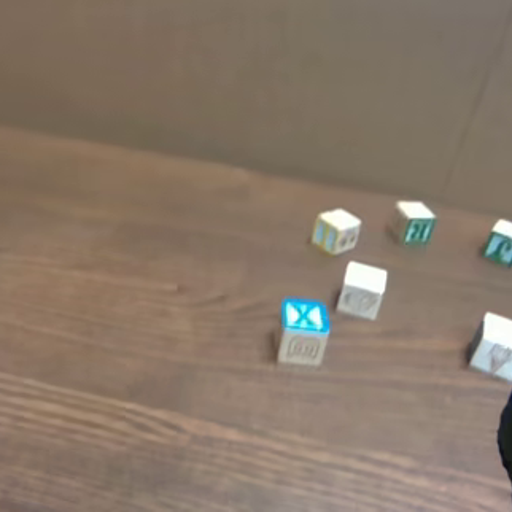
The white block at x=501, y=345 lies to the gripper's right.
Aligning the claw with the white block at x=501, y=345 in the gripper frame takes 0.185 m to the right and 0.153 m down.
